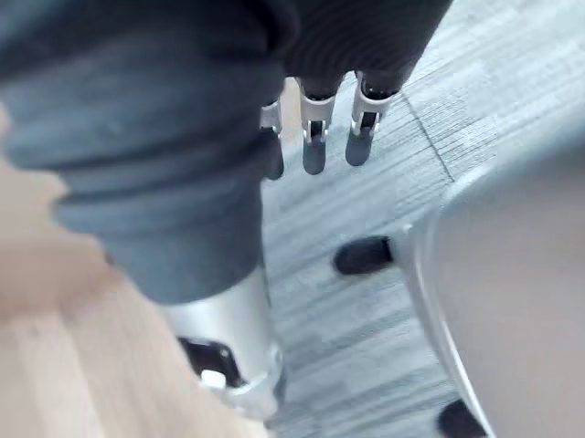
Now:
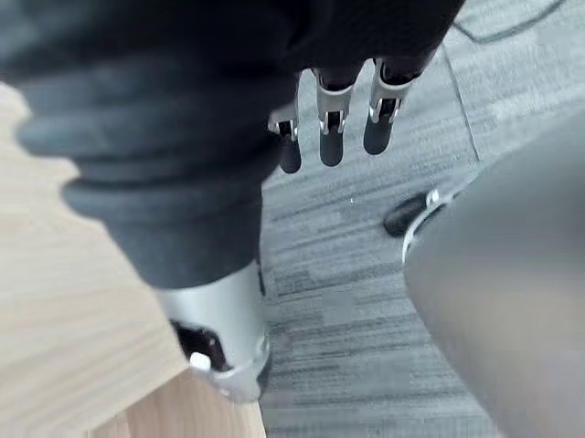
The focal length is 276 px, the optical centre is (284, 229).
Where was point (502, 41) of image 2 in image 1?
[453, 73]
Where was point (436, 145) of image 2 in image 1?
[413, 179]
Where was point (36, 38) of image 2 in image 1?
on the gripper
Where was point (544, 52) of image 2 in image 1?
[494, 77]
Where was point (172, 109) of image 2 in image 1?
on the gripper
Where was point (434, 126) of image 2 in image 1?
[407, 161]
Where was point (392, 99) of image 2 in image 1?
moved
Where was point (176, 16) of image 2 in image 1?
on the gripper
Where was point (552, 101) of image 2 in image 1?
[512, 122]
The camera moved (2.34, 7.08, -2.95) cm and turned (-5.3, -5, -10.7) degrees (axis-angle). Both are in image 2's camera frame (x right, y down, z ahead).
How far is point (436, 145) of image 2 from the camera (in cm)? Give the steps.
Same point in image 1: (413, 179)
Lens distortion: small
Without the rotation = (413, 179) rotated by (5.3, 5, 10.7) degrees = (456, 178)
Parallax in y = 178 - 145 = 33 px
Pixels from centre = 178 - 229 = -51 px
Depth = (focal length * move down - pixels from centre * move ahead) / parallax = (276 * 7.08 - (-51) * (-2.95)) / 33 = (1954.08 - 150.45) / 33 = 1803.63 / 33 = 54.7 cm
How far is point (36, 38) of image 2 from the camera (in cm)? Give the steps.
Same point in image 1: it moves with the camera, so can't triangulate
Depth ≈ 3.4 cm
